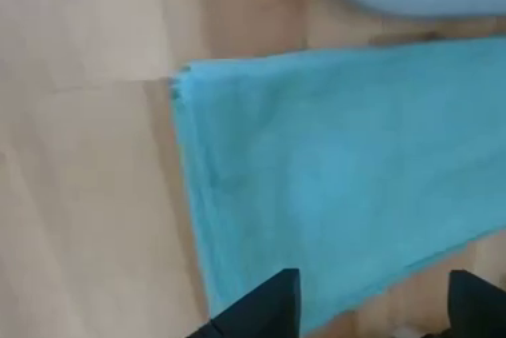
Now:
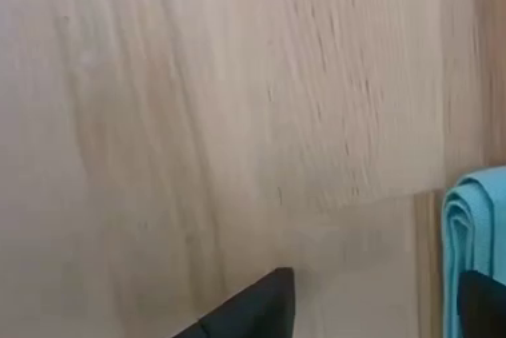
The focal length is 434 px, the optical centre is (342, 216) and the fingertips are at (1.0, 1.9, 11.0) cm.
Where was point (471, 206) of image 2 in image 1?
[185, 90]
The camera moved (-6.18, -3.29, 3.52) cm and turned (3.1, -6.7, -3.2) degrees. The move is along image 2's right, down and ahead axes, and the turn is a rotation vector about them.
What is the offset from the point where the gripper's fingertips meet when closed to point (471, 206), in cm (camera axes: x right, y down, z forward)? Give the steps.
Match in image 1: (185, 90)
Lens distortion: small
Without the rotation = (185, 90) rotated by (-3.1, 6.7, 3.2) degrees = (248, 112)
Parallax in x = 248 - 471 = -223 px
Pixels from centre = 248 - 342 = -94 px
Depth = (focal length * move right - pixels from centre * move ahead) / parallax = (434 * (-6.18) - (-94) * 3.52) / (-223) = (-2682.12 - (-330.88)) / (-223) = -2351.24 / (-223) = 10.5 cm
Right of the camera = (x - centre x) * depth / focal length = (471 - 342) * 10.5 / 434 = 3.1 cm
Down from the camera = (y - centre y) * depth / focal length = (206 - 216) * 10.5 / 434 = -0.2 cm
Offset = (right, down, depth) - fingertips = (3.1, -0.2, 10.5) - (1.0, 1.9, 11.0) = (2.1, -2.1, -0.5) cm
Would the fingertips close on that exact spot? no
